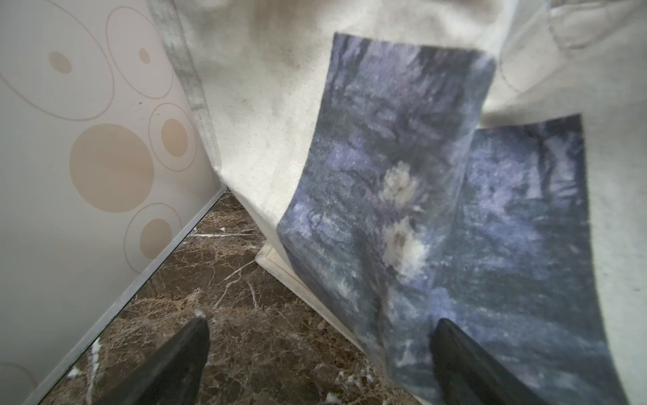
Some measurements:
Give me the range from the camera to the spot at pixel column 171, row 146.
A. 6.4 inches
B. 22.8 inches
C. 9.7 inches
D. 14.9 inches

D

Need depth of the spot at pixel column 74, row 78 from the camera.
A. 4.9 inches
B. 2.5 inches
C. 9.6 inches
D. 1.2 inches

C

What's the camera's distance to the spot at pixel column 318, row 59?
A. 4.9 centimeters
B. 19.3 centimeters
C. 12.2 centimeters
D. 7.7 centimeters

C

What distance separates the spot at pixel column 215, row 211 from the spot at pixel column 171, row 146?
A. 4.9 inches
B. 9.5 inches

A

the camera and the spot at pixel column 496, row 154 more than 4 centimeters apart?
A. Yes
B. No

A

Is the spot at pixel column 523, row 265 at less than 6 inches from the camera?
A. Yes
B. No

A

